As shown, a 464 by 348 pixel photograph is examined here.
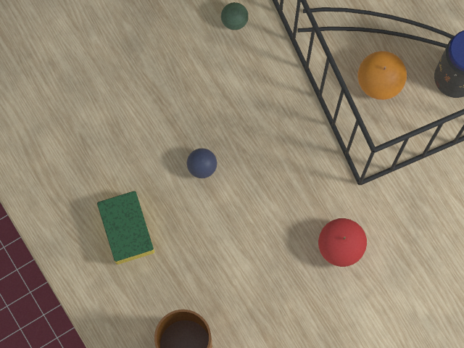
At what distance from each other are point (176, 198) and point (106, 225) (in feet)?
0.366

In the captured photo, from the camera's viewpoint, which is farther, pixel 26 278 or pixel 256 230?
pixel 26 278

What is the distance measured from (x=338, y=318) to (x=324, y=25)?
1.396 feet

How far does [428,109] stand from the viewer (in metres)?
2.096

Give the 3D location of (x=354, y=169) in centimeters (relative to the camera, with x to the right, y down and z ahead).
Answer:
(17.4, -0.7, 207.0)

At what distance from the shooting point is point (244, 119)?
2093mm

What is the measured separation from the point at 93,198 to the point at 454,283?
52.0 cm

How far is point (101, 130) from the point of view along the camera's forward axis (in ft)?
6.857

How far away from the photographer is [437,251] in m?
2.053

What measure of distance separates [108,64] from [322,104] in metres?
0.314

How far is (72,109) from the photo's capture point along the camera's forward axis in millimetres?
2096

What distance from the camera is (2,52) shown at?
83.23 inches

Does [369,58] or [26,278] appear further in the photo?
[26,278]

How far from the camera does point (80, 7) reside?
2.128 metres

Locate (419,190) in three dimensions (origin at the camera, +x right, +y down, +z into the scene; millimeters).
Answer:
(265, 23, 2072)

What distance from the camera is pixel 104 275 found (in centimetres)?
204.6
